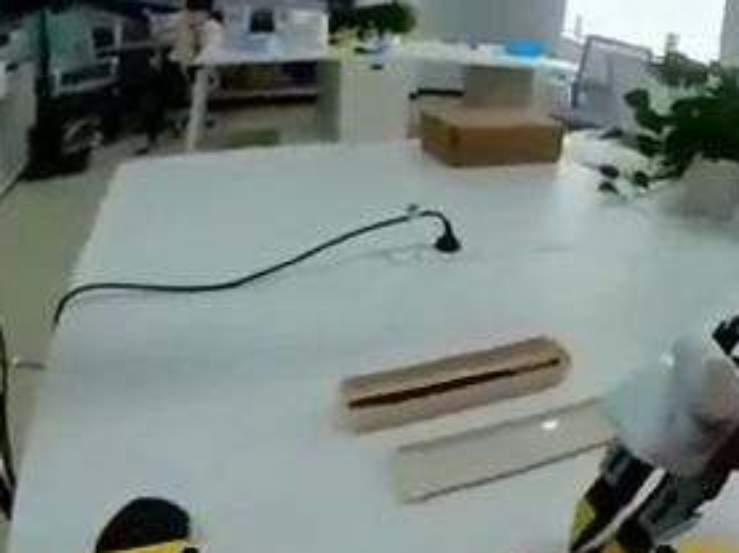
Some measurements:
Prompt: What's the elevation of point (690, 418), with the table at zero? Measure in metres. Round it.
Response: Around 0.18 m.

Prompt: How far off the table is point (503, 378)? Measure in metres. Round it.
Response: Around 0.02 m.

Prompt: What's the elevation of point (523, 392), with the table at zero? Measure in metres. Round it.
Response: Around 0.00 m.

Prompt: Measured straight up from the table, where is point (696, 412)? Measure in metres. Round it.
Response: Around 0.19 m.

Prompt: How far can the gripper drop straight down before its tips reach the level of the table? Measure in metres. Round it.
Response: Around 0.25 m.

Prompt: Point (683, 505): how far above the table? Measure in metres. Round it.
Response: Around 0.10 m.

